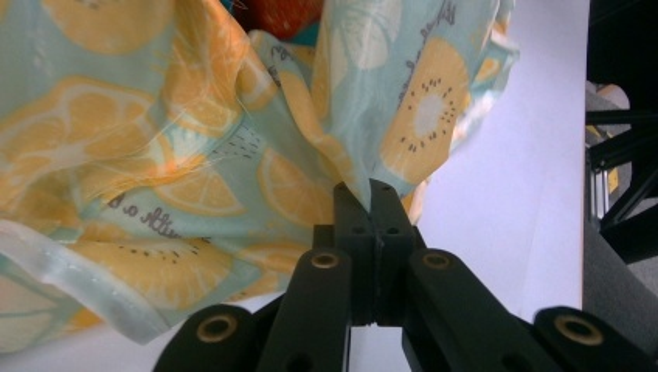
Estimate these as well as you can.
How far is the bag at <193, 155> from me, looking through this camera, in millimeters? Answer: About 115 millimeters
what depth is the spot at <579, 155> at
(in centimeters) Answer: About 22.0 centimeters
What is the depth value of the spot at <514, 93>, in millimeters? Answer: About 221 millimeters
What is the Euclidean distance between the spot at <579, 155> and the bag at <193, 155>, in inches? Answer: About 9.3 inches
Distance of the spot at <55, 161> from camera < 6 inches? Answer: Yes
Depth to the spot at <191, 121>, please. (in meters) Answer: About 0.114 meters
